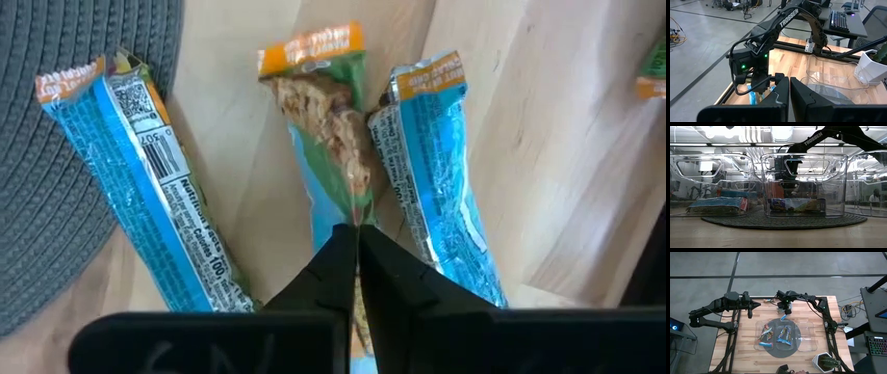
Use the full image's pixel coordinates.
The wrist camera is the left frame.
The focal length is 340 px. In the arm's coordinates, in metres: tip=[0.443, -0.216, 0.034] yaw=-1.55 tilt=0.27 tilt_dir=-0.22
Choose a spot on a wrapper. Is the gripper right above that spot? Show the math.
Wrapper: pixel (354, 212)
Going straight down, the gripper lands at: (350, 218)
Offset right in the picture ≈ -0.003 m
Offset up in the picture ≈ 0.009 m
Picture right, in the arm's axes = (cos(yaw), sin(yaw)) = (cos(-1.55), sin(-1.55)) = (0.021, -1.000)
Picture up, in the arm's axes = (-sin(yaw), cos(yaw)) = (1.000, 0.021)
Move = offset right × picture right + offset up × picture up = -0.003 × (0.021, -1.000) + 0.009 × (1.000, 0.021) = (0.009, 0.003) m
Target = tip + move = (0.443, -0.216) + (0.009, 0.003) = (0.452, -0.213) m
Distance to move = √(0.009² + 0.003²) = 0.009 m
Lined up (within 0.02 m)? 0.009 < 0.02, so yes
